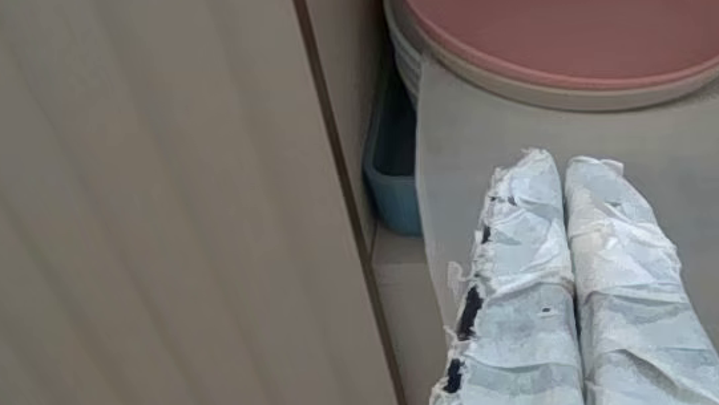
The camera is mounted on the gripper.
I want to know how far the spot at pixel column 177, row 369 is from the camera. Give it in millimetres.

481 mm

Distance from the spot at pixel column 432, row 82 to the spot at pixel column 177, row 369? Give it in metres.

0.208 m

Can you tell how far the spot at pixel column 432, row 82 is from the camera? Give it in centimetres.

43.2 cm

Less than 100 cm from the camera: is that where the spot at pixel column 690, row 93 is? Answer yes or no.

Yes

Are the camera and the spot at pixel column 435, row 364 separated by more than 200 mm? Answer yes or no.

Yes

